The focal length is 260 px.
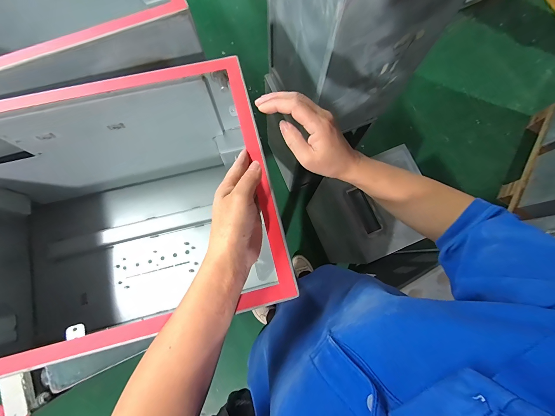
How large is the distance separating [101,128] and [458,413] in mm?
501

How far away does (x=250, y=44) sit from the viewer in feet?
5.015

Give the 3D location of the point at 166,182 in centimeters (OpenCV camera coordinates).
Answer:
(-27.3, -6.3, 62.9)

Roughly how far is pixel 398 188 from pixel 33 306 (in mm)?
725

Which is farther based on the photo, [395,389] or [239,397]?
[239,397]

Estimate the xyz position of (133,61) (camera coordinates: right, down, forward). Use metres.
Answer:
(-0.211, -0.215, 0.375)

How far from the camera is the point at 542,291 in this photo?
0.662 ft

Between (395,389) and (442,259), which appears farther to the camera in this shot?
(442,259)

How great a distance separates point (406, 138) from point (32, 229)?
1630mm

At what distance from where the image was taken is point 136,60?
14.75 inches

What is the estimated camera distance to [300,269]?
123.1cm

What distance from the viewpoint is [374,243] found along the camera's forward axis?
0.800 metres

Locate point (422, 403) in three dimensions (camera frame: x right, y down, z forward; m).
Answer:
(0.093, 0.125, 0.163)

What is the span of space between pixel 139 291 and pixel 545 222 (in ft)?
4.694

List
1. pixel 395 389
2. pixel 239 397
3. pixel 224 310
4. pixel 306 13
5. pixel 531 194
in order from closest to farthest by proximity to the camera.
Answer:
pixel 395 389 → pixel 224 310 → pixel 239 397 → pixel 306 13 → pixel 531 194

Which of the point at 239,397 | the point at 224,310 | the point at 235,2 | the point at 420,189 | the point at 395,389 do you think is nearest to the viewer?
the point at 395,389

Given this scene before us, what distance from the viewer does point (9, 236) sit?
52.0 centimetres

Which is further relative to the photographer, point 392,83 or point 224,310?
point 392,83

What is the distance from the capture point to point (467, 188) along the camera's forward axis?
1.454 meters

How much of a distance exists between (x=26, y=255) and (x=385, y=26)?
864 mm

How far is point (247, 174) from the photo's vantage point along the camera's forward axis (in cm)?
25.3

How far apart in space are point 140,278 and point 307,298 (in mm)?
368

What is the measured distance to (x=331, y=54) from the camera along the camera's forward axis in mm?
492
